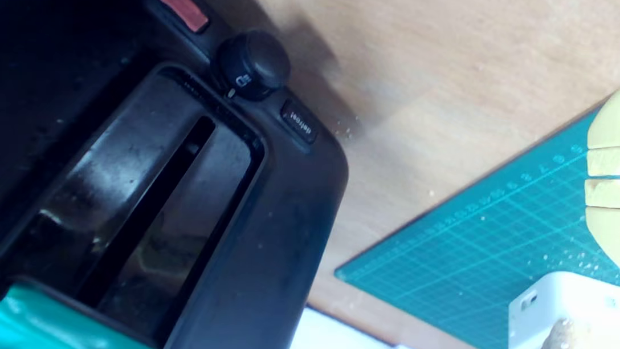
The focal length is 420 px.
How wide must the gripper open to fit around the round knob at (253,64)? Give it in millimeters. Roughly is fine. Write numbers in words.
forty-one millimetres

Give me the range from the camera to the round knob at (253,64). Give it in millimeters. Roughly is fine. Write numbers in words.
two hundred thirty-nine millimetres

